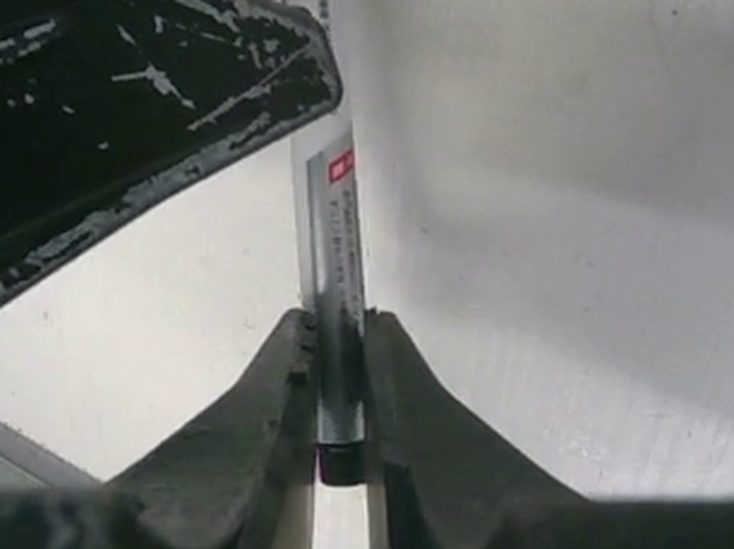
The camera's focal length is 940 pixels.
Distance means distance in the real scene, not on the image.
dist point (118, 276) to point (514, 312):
4.0 in.
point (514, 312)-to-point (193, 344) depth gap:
1.8 in.
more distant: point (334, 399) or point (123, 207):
Point (334, 399).
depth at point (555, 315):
6.6 in.
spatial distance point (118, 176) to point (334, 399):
2.0 in.
